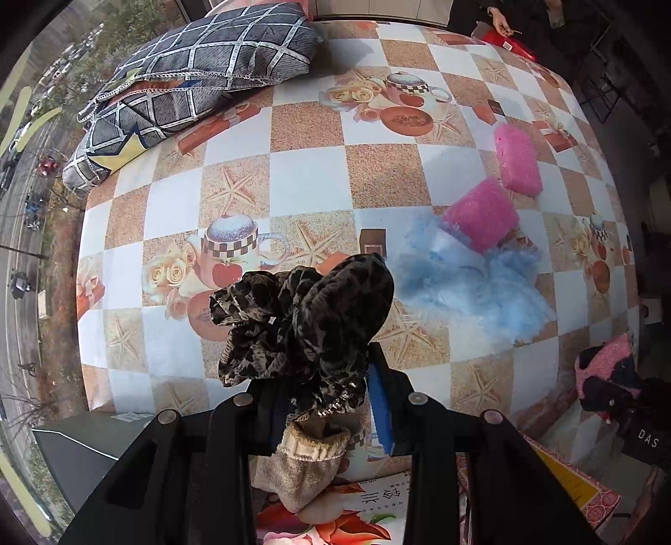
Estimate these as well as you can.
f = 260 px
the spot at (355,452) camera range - 17 cm.
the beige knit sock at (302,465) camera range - 14 cm.
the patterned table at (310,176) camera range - 20 cm.
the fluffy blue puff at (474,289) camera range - 15 cm.
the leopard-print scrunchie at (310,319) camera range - 7 cm.
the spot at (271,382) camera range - 9 cm.
